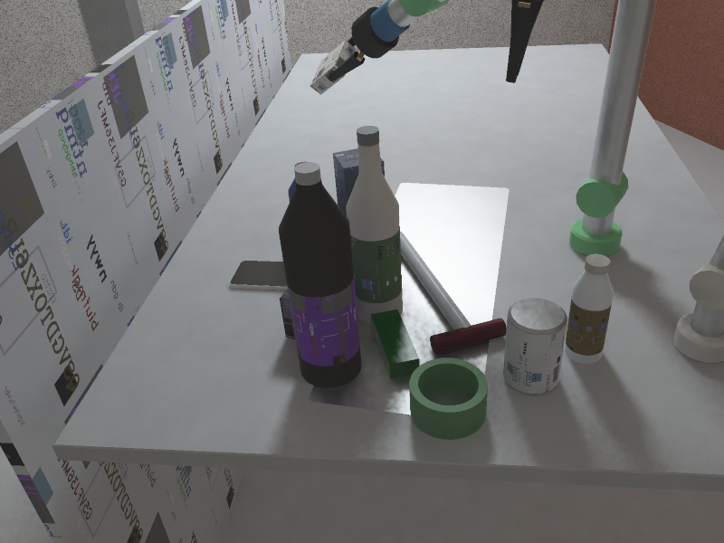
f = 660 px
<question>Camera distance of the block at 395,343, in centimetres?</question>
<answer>~93.2 cm</answer>
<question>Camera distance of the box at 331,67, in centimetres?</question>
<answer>~124.8 cm</answer>
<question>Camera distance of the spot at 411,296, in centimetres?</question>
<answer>~106.8 cm</answer>
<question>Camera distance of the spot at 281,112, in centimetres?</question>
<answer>~181.2 cm</answer>
